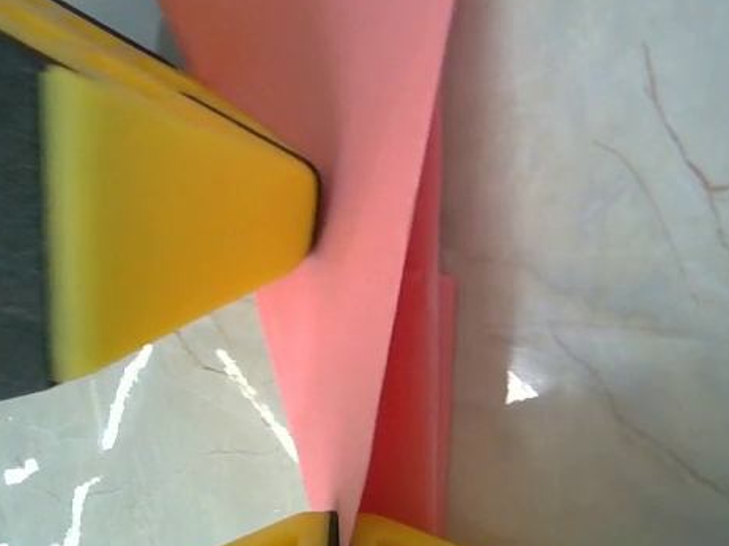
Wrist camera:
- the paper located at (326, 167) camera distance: 4 inches
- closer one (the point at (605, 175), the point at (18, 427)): The point at (605, 175)
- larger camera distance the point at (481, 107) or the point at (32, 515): The point at (32, 515)
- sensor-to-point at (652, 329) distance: 3 inches
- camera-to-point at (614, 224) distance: 3 inches
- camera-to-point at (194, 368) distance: 5 inches
